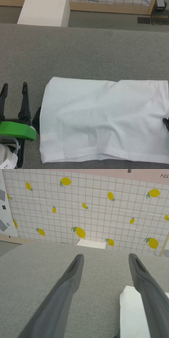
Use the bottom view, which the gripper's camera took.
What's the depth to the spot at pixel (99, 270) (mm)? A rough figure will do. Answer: 320mm
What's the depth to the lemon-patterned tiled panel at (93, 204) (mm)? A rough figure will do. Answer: 811mm
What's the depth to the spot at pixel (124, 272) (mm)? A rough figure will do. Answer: 308mm
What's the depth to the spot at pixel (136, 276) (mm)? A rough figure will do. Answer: 89mm
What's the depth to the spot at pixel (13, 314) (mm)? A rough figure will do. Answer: 224mm
